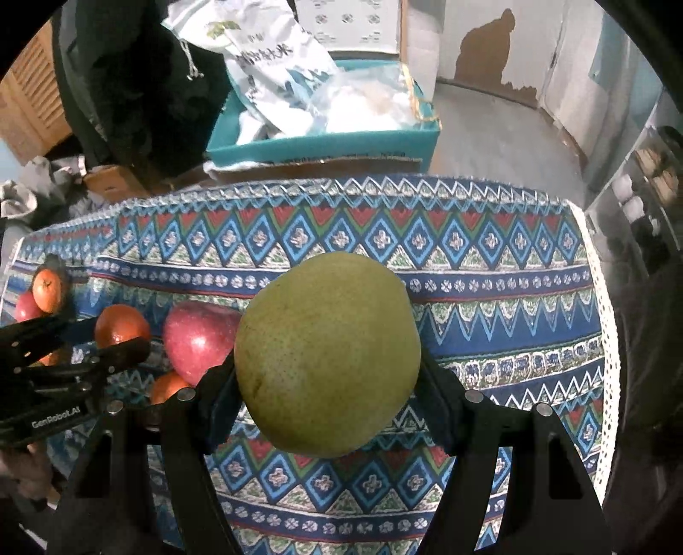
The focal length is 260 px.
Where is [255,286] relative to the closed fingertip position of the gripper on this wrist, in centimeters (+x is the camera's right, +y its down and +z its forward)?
(-6.7, -2.8, 9.8)

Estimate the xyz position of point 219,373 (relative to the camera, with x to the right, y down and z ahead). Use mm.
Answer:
(-41, 36, 87)

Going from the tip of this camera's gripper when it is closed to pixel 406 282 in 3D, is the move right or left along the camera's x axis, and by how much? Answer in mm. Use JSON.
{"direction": "right", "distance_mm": 64}

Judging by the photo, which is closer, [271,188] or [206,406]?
[206,406]

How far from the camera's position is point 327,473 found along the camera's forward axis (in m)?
0.161

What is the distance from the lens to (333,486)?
6.09 inches

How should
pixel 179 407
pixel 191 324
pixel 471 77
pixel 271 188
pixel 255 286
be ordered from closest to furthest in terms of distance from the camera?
pixel 179 407
pixel 191 324
pixel 255 286
pixel 271 188
pixel 471 77

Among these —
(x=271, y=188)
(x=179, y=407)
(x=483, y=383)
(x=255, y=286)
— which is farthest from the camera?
(x=271, y=188)

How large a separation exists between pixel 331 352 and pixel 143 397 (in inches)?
8.94

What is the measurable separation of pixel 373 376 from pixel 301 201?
0.190m

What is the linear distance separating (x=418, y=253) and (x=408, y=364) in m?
0.155

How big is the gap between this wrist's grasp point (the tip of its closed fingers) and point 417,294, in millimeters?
115

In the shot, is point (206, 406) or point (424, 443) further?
point (424, 443)

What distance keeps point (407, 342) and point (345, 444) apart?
4.4 cm

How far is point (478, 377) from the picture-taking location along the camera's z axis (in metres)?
0.182

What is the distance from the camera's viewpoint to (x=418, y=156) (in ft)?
1.170

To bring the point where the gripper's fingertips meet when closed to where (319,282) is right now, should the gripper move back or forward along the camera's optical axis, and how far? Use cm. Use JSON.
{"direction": "back", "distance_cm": 3.8}

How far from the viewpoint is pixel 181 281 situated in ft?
0.762

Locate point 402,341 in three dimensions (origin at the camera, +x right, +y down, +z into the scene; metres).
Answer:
(0.025, 0.023, 0.088)

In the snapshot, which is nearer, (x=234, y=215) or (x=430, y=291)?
(x=430, y=291)

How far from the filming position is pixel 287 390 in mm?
78

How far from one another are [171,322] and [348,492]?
0.181m

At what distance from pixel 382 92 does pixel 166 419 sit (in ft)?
1.408

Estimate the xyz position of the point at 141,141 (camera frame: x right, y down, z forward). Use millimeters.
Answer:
(-402, -288, 400)

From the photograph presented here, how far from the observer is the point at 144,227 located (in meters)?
0.250

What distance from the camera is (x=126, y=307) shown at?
0.528 feet

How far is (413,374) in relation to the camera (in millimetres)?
90
